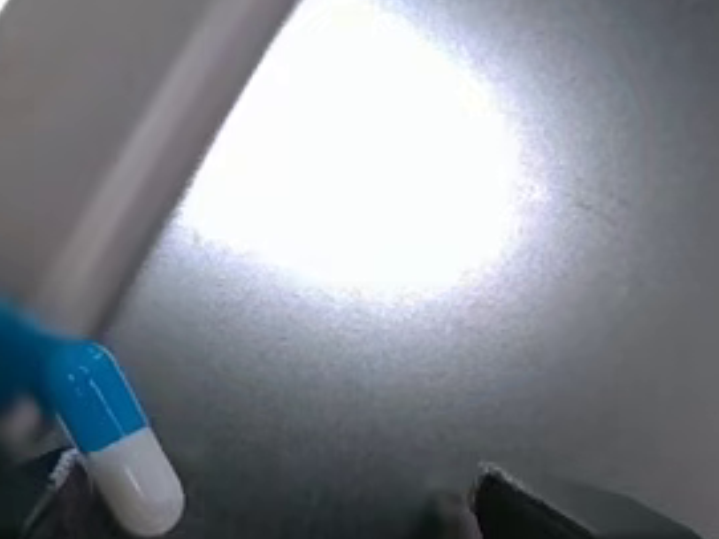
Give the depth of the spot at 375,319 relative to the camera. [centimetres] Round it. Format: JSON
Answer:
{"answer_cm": 11}
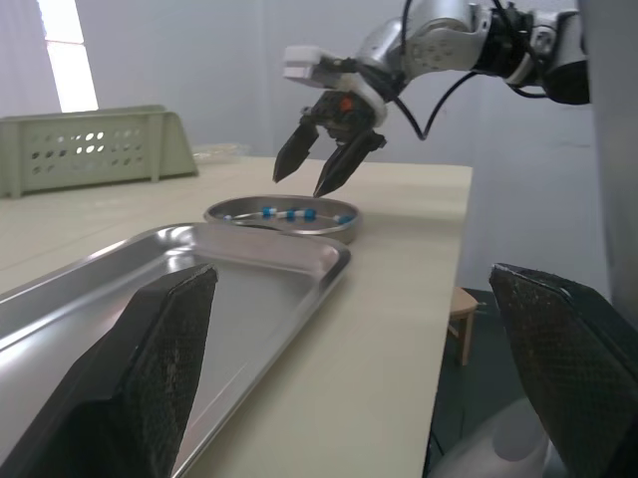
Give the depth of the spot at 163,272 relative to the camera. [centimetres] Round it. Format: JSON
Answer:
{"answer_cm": 36}
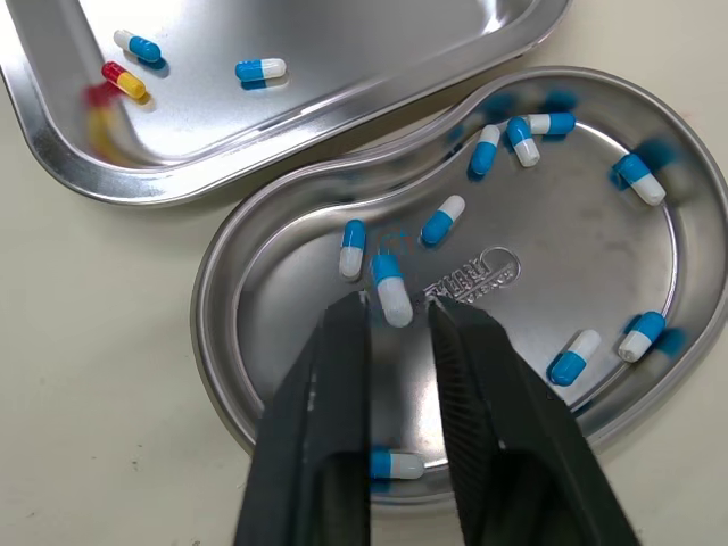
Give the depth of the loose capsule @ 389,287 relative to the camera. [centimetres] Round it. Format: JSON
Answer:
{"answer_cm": 14}
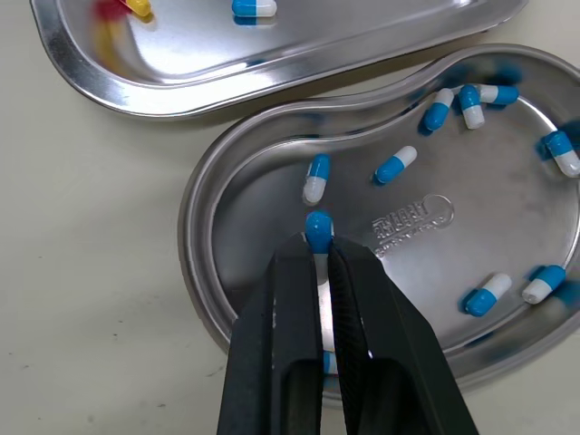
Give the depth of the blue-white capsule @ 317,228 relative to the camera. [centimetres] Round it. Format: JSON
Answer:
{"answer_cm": 10}
